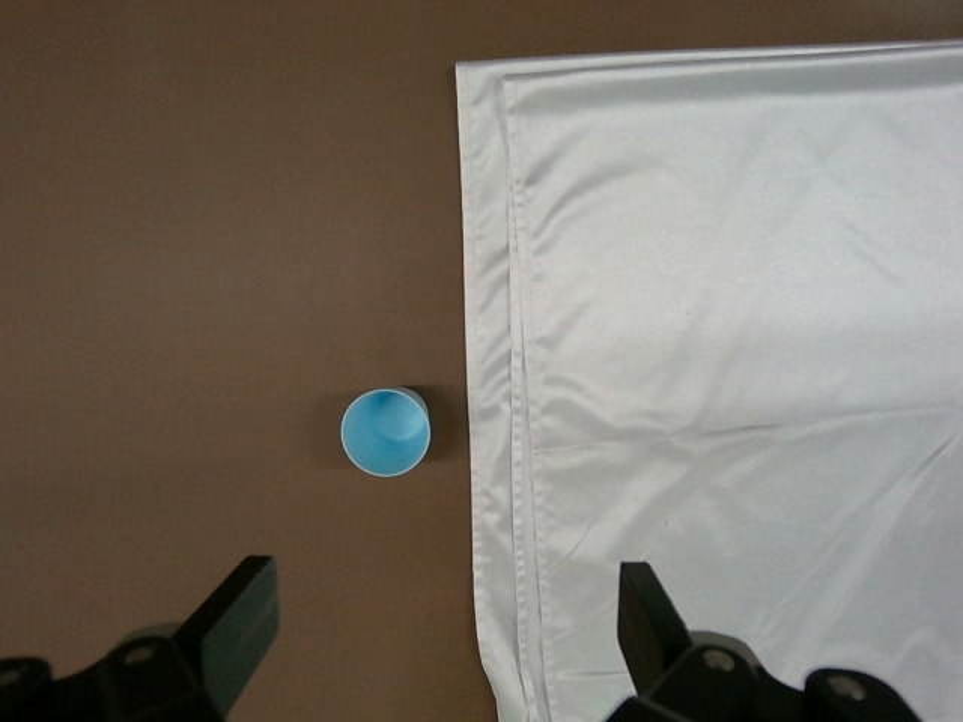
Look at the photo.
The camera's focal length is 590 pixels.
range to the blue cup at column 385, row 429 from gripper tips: 42.7 centimeters
